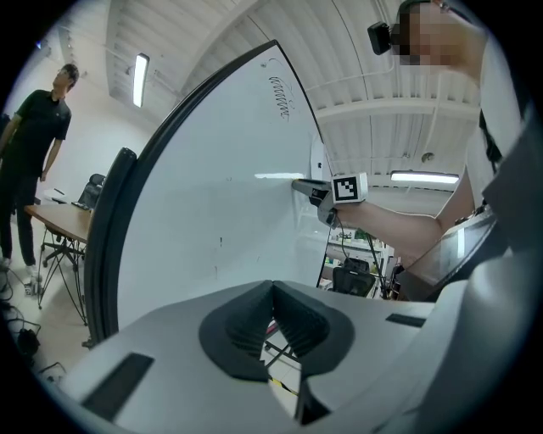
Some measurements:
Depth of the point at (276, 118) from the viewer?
28.3 centimetres.
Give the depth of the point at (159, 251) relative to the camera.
12.7 centimetres.
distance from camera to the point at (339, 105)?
119.6 centimetres.
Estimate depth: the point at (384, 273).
149.1 centimetres.
